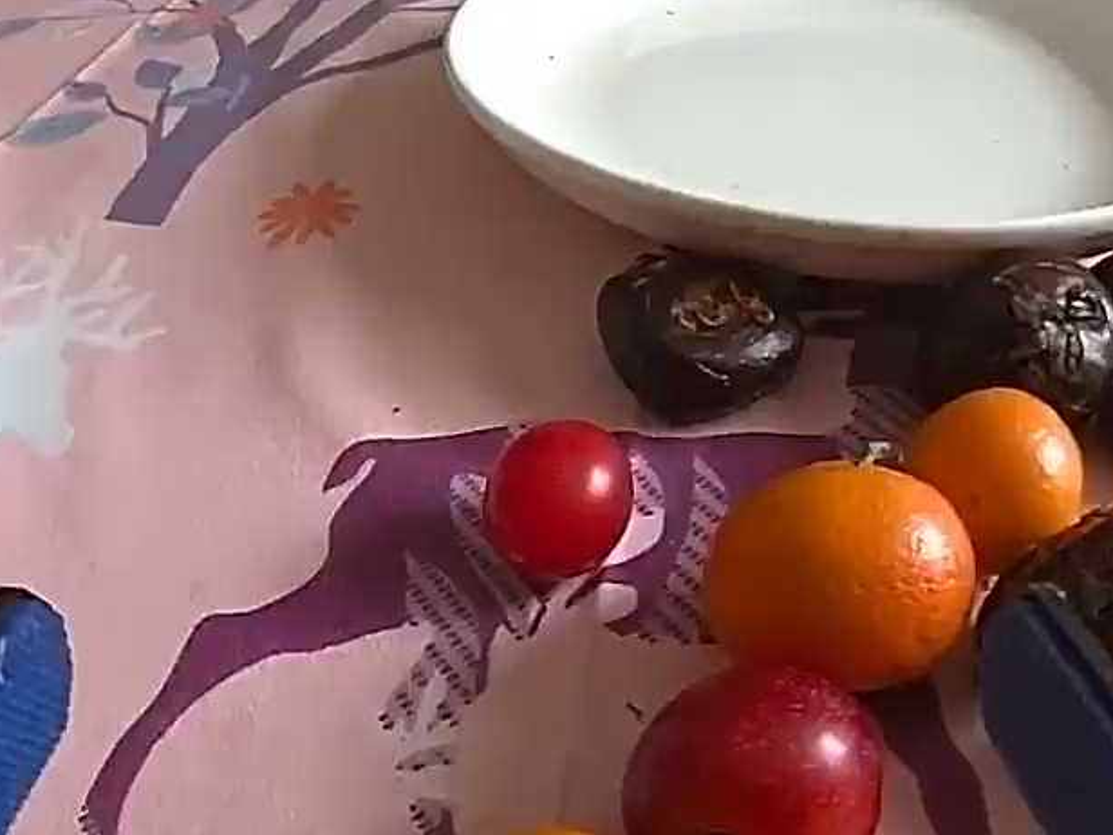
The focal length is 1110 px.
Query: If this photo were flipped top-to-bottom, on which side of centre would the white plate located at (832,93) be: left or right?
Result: Right
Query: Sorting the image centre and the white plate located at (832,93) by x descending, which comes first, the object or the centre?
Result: The object
